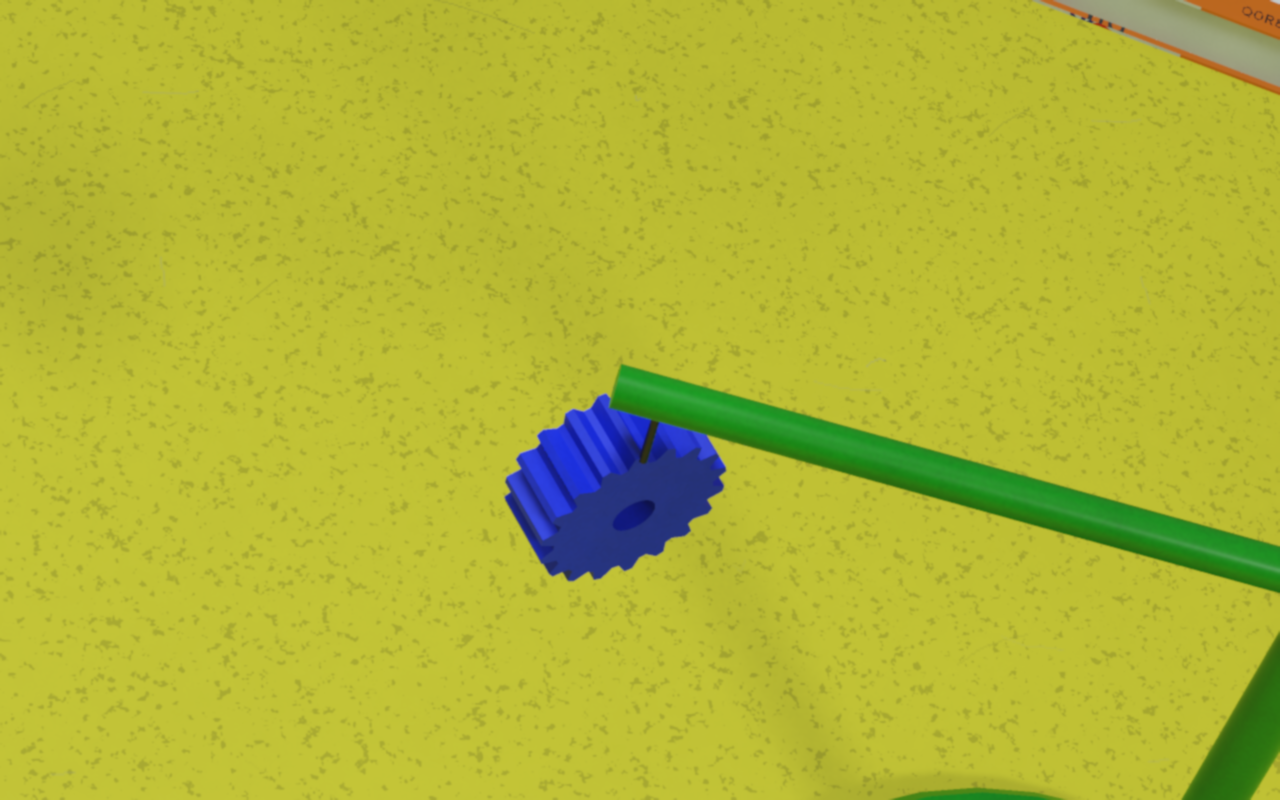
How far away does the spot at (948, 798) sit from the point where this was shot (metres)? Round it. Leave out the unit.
0.78

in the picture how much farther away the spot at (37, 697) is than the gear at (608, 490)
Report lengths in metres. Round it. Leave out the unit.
0.17

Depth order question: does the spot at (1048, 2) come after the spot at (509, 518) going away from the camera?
Yes

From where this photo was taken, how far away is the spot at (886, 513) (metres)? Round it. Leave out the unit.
0.84

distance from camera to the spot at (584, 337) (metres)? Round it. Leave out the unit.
0.85

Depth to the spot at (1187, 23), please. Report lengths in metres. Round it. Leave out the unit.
0.94

